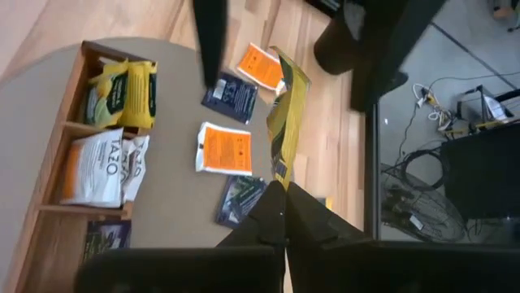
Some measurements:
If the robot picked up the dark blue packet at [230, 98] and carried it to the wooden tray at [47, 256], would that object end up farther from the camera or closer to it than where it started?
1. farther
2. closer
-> 2
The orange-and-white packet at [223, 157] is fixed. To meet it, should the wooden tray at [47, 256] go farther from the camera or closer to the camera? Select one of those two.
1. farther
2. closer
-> 1
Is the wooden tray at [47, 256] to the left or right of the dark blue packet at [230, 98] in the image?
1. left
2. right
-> 1
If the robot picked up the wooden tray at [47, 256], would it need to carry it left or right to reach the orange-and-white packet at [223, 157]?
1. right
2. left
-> 1
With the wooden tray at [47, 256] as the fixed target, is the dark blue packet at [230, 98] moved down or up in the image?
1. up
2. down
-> 2
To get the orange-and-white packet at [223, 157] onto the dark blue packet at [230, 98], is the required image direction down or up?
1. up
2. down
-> 1
